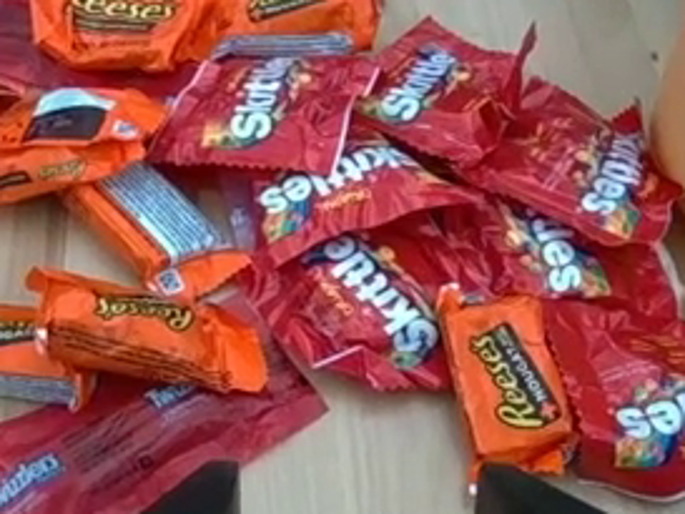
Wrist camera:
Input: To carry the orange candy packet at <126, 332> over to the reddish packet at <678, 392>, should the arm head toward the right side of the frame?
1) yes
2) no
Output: 1)
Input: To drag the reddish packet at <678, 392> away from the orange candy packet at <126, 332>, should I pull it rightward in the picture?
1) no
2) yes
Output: 2)
